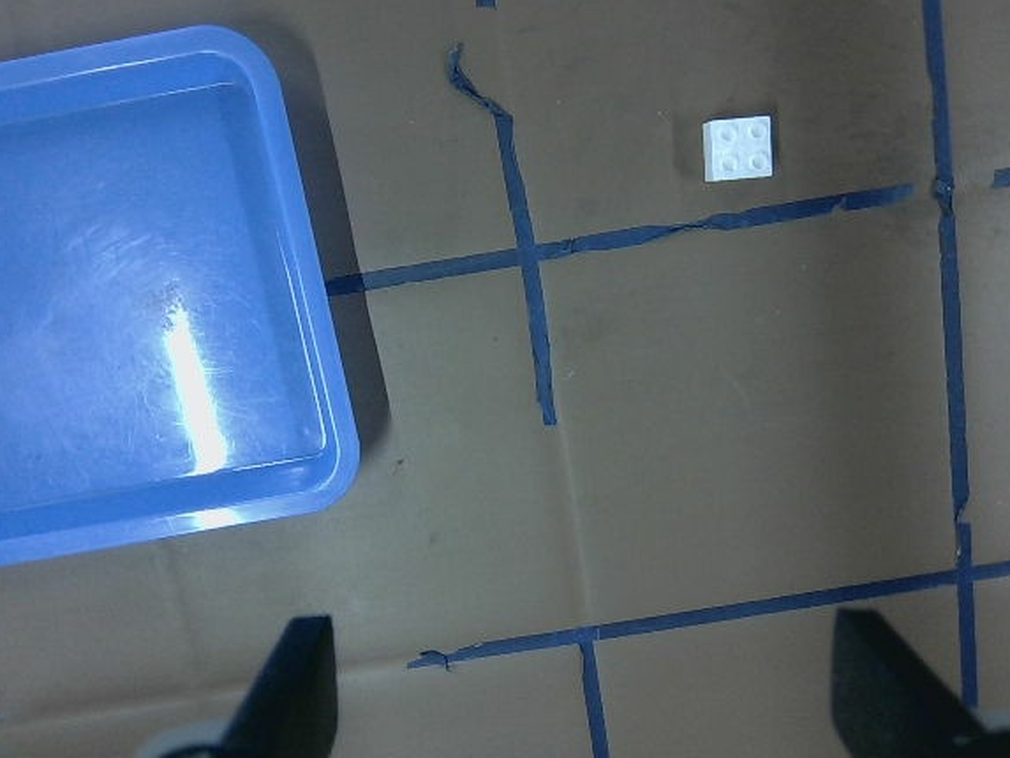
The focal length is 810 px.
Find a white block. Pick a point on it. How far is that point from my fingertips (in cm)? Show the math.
Where the fingertips would meet: pixel (580, 635), depth ≈ 16.0 cm
White block: pixel (735, 141), depth ≈ 43.1 cm
Forward = object depth − fingertip depth = 43.1 − 16.0 = 27.1 cm
Right of the fingertips ≈ 10.1 cm
Down from the fingertips ≈ -15.9 cm
Total distance = √(forward² + right² + down²) = √(27.1² + 10.1² + (-15.9)²) = 33.0 cm
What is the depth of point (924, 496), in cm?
49.2
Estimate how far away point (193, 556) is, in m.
0.49
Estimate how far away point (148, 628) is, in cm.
50.3
